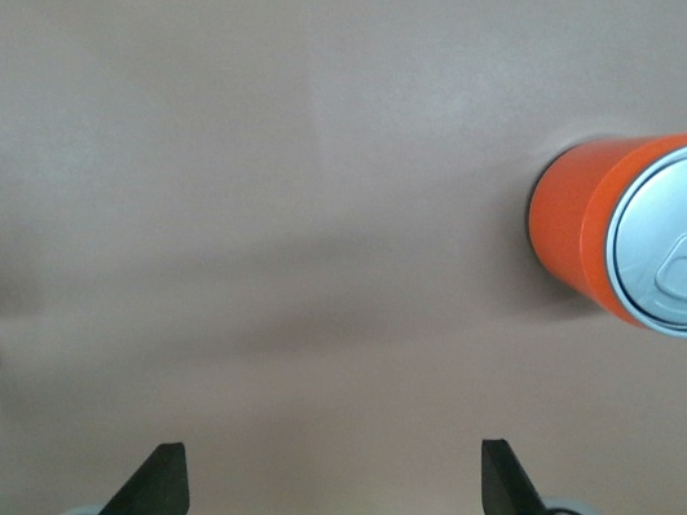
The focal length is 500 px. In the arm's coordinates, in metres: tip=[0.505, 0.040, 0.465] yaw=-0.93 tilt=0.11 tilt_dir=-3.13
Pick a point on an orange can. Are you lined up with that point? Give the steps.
Orange can: pixel (654, 225)
Spot straight below the gripper: (378, 238)
Error right in the image ≈ 0.235 m
Error up in the image ≈ 0.038 m
Image right, in the arm's axes = (cos(yaw), sin(yaw)) = (cos(-0.93), sin(-0.93)) = (0.598, -0.802)
Image up, in the arm's axes = (-sin(yaw), cos(yaw)) = (0.802, 0.598)
Move = error right × image right + error up × image up = 0.235 × (0.598, -0.802) + 0.038 × (0.802, 0.598) = (0.171, -0.166) m
Goal = tip + move = (0.505, 0.040) + (0.171, -0.166) = (0.676, -0.126) m
Length of the move = √(0.171² + (-0.166)²) = 0.238 m
Lined up (within 0.02 m)? 0.238 ≥ 0.02, so no
